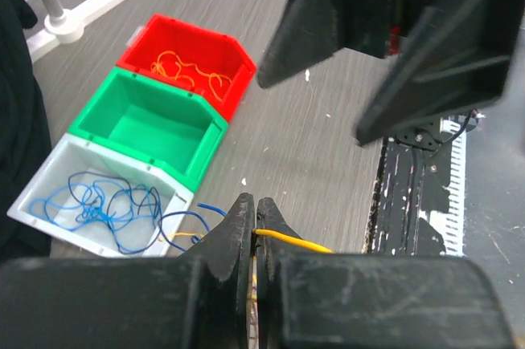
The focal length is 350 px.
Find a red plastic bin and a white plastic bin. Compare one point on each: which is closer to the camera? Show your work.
Red plastic bin: pixel (205, 48), depth ≈ 57.0 cm
White plastic bin: pixel (77, 155), depth ≈ 47.0 cm
Comparison: 47.0 < 57.0
Closer to the camera: white plastic bin
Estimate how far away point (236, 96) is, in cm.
54.8
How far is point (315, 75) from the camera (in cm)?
61.8
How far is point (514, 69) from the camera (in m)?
0.653
